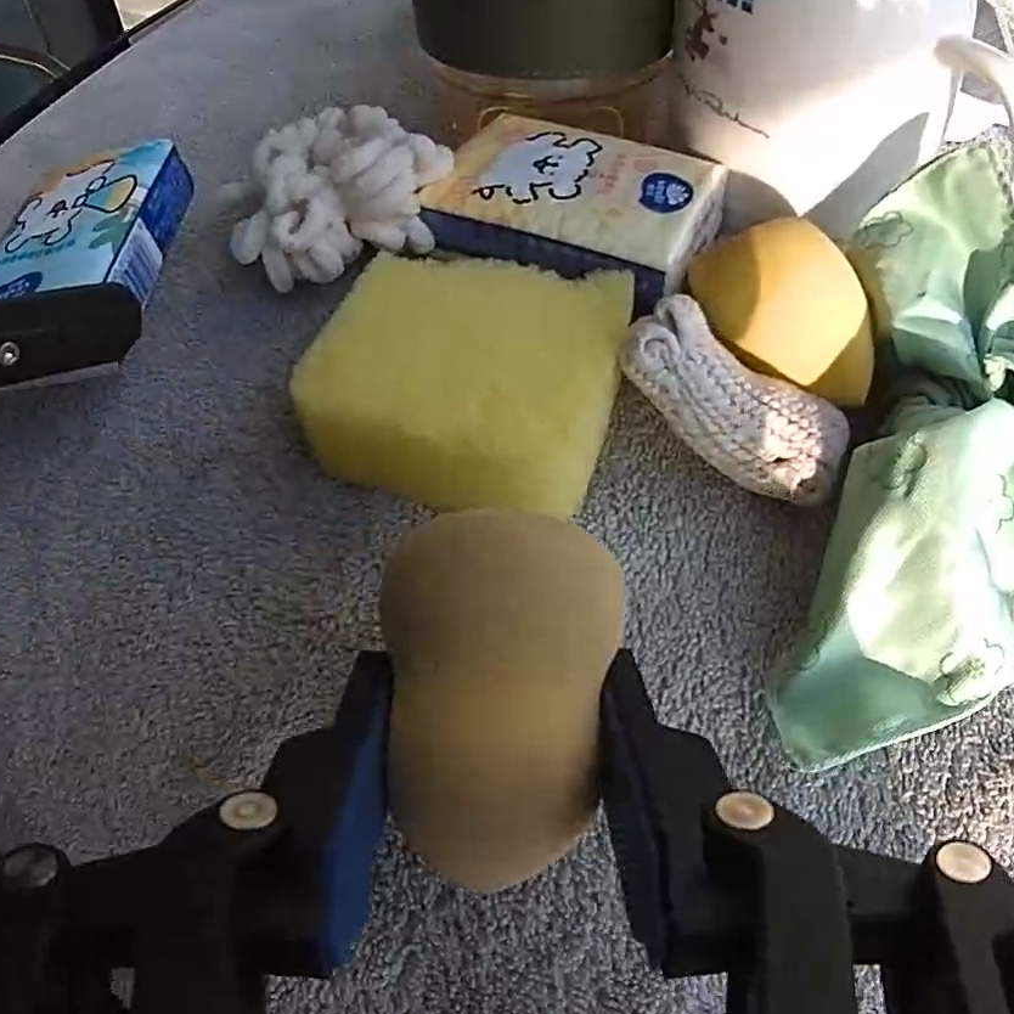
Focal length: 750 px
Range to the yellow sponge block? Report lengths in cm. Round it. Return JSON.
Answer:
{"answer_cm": 15}
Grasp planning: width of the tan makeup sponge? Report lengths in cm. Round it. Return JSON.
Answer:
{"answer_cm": 3}
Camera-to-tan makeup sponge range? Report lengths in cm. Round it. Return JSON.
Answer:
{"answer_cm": 10}
